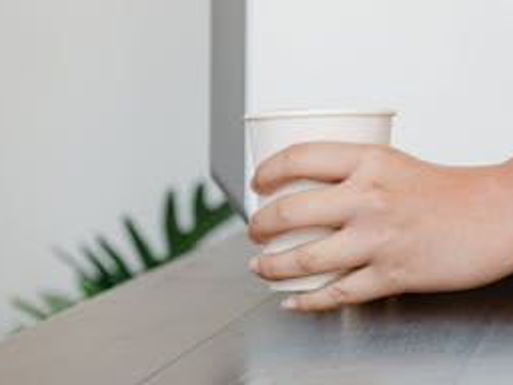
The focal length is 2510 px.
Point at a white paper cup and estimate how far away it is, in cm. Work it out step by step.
Position in the image: (299, 133)
Edge pixels: (275, 289), (323, 111)
Size in pixels = sqrt((323 - 275)^2 + (289 - 111)^2) = 184 px
Actual size: about 9.6 cm
Depth = focal length * actual size / size in pixels = 2510 * 9.6 / 184 = 131.0 cm
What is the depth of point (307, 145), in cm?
127.8
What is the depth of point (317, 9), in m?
1.491
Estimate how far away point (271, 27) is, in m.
1.489
